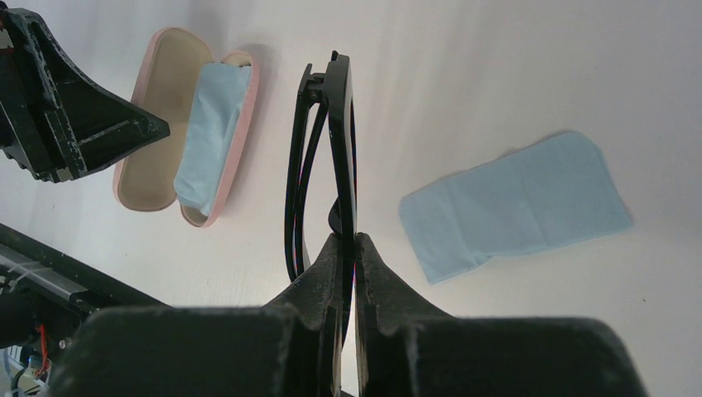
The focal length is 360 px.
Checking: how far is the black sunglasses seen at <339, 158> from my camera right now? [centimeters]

That's 9.7 centimeters.

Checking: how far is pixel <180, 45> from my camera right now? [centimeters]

That's 29.6 centimeters.

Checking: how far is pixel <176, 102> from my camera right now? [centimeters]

That's 32.0 centimeters.

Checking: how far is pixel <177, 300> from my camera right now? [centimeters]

That's 35.8 centimeters.

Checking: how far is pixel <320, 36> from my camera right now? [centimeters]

That's 30.3 centimeters.

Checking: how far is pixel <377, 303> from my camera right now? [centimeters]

That's 7.8 centimeters.

